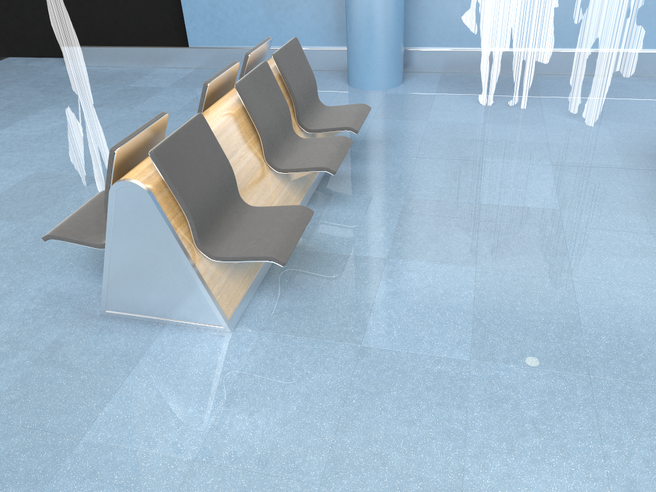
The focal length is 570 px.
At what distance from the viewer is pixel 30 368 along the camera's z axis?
2.62 meters

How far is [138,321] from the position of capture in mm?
2864

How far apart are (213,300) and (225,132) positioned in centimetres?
97

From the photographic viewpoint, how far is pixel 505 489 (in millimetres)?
1980

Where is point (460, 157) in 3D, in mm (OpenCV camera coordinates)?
(1016, -678, 4343)

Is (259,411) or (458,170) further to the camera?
(458,170)

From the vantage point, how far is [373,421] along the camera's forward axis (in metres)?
2.26

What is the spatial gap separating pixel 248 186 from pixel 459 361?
149 cm

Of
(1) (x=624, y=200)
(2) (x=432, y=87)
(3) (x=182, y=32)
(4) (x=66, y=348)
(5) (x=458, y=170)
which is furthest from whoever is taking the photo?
(3) (x=182, y=32)

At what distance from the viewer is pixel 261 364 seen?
257cm

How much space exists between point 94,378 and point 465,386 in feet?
5.35

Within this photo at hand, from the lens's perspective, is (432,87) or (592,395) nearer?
(592,395)

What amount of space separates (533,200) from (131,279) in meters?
2.53

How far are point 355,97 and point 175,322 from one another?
11.7 ft

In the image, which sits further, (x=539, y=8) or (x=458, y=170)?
(x=539, y=8)

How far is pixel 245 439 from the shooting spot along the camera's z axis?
2218 mm

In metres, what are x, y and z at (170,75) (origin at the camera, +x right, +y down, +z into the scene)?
(-1.87, -2.01, 6.71)

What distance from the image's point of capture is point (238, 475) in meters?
2.08

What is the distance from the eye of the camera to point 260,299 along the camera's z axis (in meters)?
2.97

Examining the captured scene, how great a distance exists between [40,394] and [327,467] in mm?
1321

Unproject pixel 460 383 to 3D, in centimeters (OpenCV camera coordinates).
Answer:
(56, 58, 241)

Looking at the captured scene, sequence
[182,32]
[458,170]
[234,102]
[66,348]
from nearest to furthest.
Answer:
[66,348] < [234,102] < [458,170] < [182,32]

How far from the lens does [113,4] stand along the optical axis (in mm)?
7160
